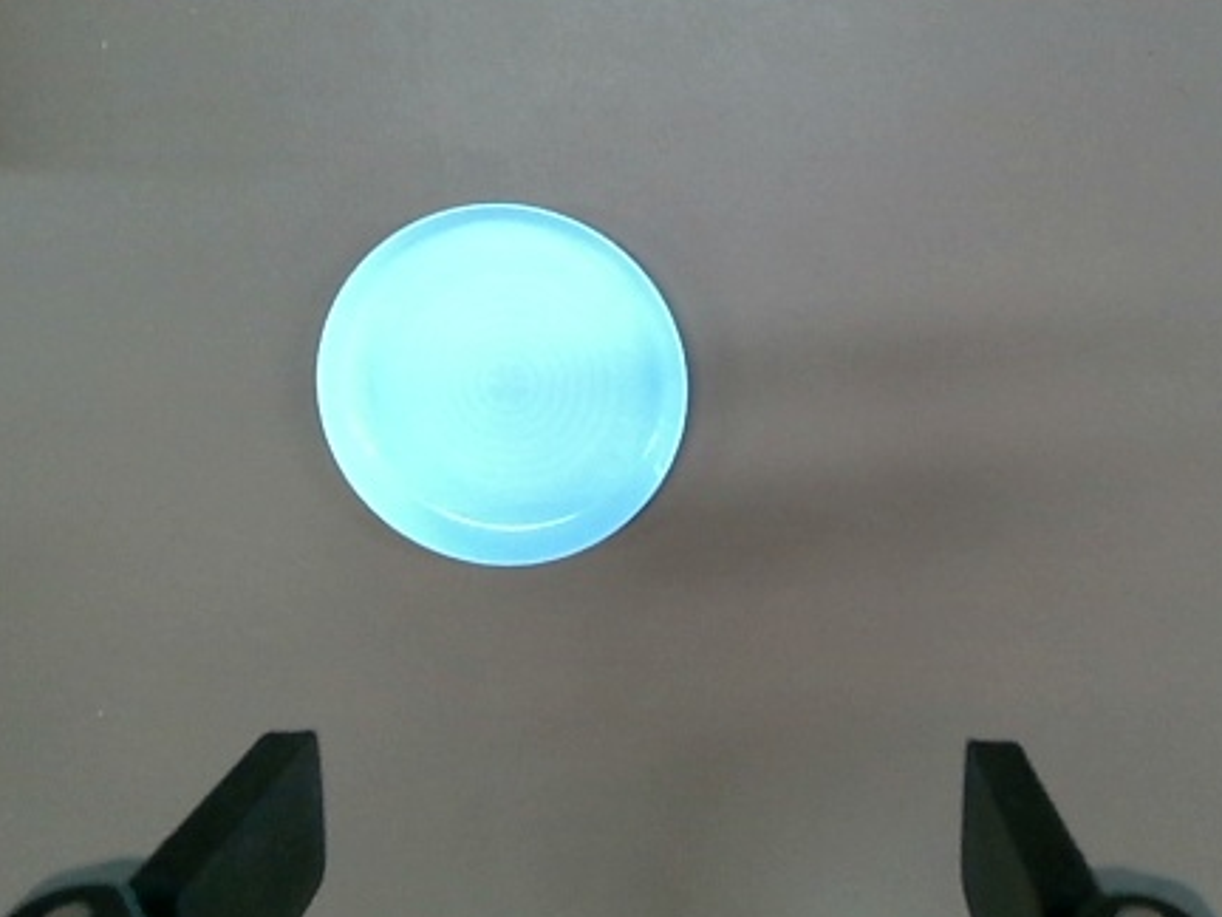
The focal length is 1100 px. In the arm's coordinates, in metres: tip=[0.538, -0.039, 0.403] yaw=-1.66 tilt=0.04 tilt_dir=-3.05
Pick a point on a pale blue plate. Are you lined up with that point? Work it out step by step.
Pale blue plate: at (502, 363)
Spot straight below the gripper: (690, 361)
Error right in the image ≈ -0.095 m
Error up in the image ≈ 0.000 m
Image right, in the arm's axes = (cos(yaw), sin(yaw)) = (cos(-1.66), sin(-1.66)) = (-0.089, -0.996)
Image up, in the arm's axes = (-sin(yaw), cos(yaw)) = (0.996, -0.089)
Move = error right · image right + error up · image up = -0.095 · (-0.089, -0.996) + 0.000 · (0.996, -0.089) = (0.008, 0.095) m
Goal = tip + move = (0.538, -0.039) + (0.008, 0.095) = (0.546, 0.056) m
Length of the move = √(0.008² + 0.095²) = 0.095 m
Lined up (within 0.02 m)? 0.095 ≥ 0.02, so no
